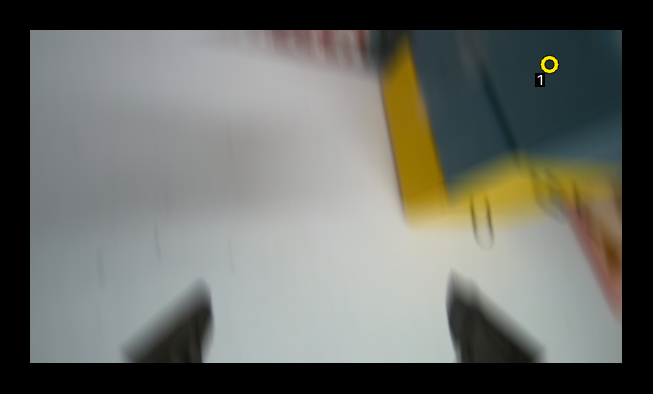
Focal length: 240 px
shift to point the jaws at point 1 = 15.4 centimetres to the right / 6.9 centimetres up.
